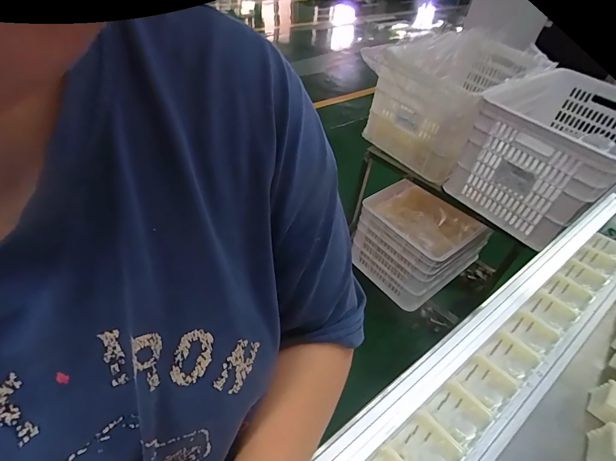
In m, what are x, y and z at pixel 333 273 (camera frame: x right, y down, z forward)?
(0.020, 0.034, 0.280)

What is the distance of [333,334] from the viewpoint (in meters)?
0.30

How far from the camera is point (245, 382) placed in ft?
0.74

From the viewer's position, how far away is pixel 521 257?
1.05m

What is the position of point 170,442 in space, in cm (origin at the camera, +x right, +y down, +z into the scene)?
(-8.1, 12.5, 20.9)

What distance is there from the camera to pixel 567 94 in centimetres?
150.1

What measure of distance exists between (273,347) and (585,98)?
1643 mm

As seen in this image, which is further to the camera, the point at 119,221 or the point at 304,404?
the point at 304,404

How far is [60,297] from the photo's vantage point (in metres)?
0.17

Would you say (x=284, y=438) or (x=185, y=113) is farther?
(x=284, y=438)

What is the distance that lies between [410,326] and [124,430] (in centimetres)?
153.1

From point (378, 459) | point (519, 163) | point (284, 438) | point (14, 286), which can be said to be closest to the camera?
point (14, 286)

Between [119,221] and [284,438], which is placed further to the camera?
[284,438]

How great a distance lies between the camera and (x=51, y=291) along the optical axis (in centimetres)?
16.6

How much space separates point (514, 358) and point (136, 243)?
411mm

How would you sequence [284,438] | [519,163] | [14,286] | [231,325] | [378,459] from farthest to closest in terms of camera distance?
[519,163], [378,459], [284,438], [231,325], [14,286]

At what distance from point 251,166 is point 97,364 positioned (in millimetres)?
133

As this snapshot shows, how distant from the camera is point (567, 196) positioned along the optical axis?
994mm

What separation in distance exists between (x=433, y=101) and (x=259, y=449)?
106.6 centimetres

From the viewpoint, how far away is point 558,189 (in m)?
1.01

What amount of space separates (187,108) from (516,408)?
42.7cm

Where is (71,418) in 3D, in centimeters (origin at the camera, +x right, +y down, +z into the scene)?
(-12.0, 9.6, 18.1)

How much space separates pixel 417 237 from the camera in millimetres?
1287
